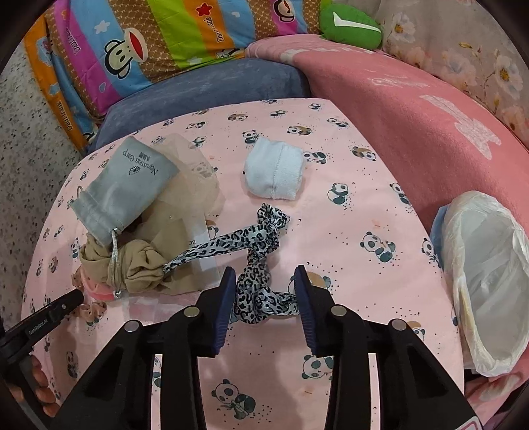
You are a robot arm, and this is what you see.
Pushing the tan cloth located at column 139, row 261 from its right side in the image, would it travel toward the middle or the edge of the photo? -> the edge
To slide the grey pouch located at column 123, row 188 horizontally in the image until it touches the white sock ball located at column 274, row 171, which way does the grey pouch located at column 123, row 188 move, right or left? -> right
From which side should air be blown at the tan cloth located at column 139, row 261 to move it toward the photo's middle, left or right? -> left
